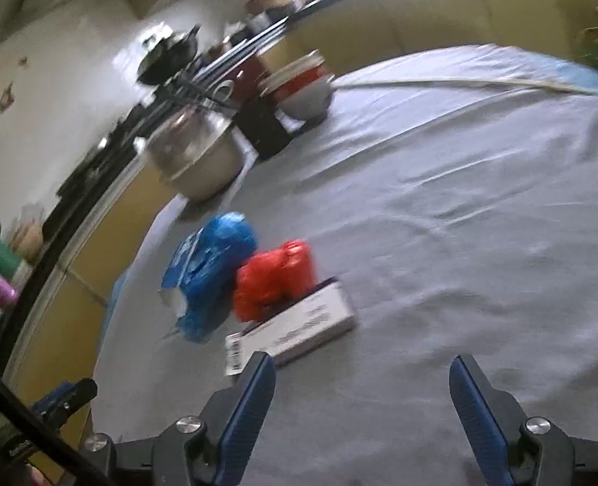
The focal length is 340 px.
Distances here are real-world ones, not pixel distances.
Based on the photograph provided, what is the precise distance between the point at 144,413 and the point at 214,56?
1.559 m

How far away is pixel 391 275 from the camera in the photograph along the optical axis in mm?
264

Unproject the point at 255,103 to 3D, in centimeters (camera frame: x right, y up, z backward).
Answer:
(-7.8, 23.1, -53.3)

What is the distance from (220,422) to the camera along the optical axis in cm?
8.1

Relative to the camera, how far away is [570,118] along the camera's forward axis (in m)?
0.255

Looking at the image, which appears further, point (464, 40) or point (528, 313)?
point (464, 40)

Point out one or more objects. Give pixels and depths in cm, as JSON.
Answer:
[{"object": "packet", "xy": [297, 325], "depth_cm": 26.4}, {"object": "blue bag", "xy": [212, 259], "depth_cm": 34.3}, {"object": "red bag", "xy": [275, 276], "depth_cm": 28.8}]

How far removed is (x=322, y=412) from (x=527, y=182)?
252mm

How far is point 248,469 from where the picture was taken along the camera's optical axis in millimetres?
217

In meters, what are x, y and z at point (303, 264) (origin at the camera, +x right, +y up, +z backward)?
(0.004, -0.019, -0.295)

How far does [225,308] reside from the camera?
0.363 metres

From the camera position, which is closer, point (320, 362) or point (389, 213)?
point (320, 362)

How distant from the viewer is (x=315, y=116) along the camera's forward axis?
571 millimetres

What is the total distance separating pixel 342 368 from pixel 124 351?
0.366 m

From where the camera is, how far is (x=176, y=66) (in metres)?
1.155

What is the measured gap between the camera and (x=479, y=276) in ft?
0.711

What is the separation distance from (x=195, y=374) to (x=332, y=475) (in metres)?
0.188

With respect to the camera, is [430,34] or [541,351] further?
[430,34]
